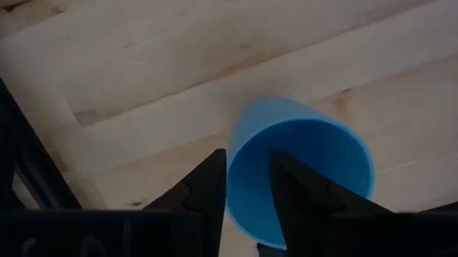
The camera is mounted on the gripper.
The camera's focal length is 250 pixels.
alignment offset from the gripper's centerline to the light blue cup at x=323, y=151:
Right by 56 mm; down by 24 mm.
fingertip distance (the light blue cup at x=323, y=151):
84 mm.
